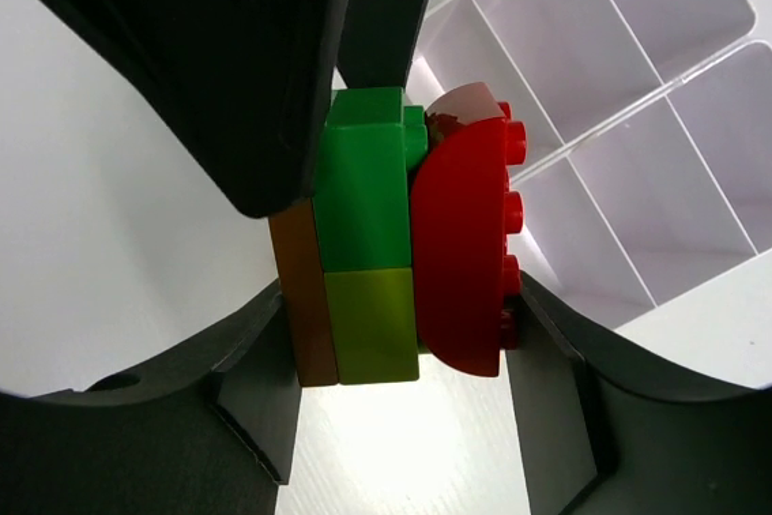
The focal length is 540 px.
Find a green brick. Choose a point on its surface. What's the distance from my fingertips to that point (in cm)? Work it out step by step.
Where the fingertips would meet: at (405, 282), depth ≈ 14.9 cm
Green brick: at (373, 139), depth ≈ 10.1 cm
Forward = object depth - fingertip depth = 10.1 - 14.9 = -4.8 cm
Right of the fingertips ≈ -0.5 cm
Down from the fingertips ≈ -3.4 cm
Total distance = √(forward² + right² + down²) = √((-4.8)² + (-0.5)² + (-3.4)²) = 5.9 cm
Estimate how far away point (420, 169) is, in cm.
10.5
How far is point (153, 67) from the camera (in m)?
0.08
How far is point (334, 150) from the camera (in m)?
0.10
